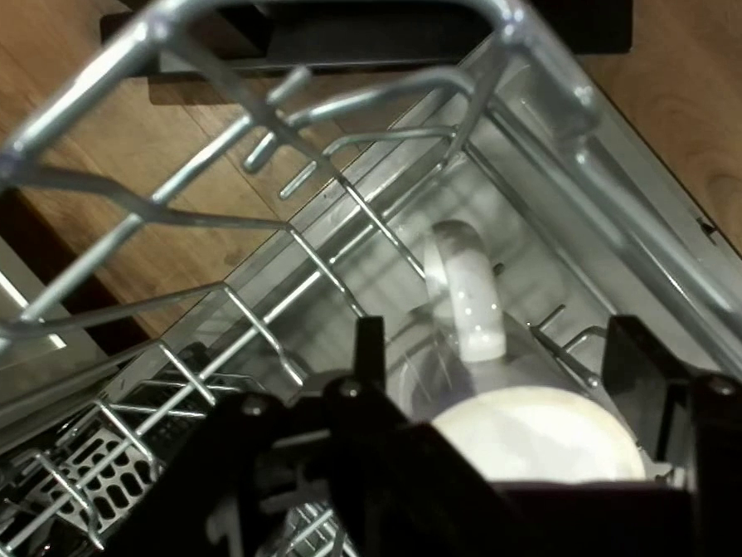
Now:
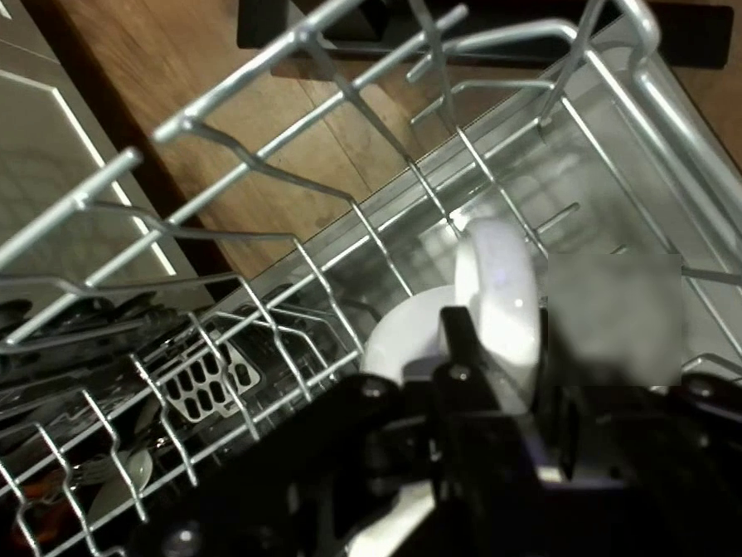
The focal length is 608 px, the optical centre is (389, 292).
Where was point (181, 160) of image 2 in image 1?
[61, 209]
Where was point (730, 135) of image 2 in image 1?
[644, 119]
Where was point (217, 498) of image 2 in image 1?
on the gripper
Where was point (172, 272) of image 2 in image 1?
[62, 344]
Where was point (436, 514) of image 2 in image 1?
on the gripper
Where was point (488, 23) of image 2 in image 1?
[381, 27]
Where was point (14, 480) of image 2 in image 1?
out of view
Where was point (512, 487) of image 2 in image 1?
on the gripper
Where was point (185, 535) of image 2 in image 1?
on the gripper
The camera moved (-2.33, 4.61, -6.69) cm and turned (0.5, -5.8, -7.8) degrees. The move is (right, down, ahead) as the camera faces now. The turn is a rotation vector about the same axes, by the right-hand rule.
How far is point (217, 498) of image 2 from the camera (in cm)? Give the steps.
In image 1: it moves with the camera, so can't triangulate
Depth by eye: about 9.2 cm
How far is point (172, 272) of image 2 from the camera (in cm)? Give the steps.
In image 1: (62, 344)
Lens distortion: small
Corrected for the turn = (62, 344) rotated by (-0.5, 5.8, 7.8) degrees = (133, 308)
Parallax in x = 133 - 172 = -39 px
Pixels from centre = 133 - 389 = -256 px
Depth = (focal length * move right - pixels from centre * move ahead) / parallax = (608 * (-2.33) - (-256) * (-6.69)) / (-39) = (-1416.64 - 1712.64) / (-39) = -3129.28 / (-39) = 80.2 cm
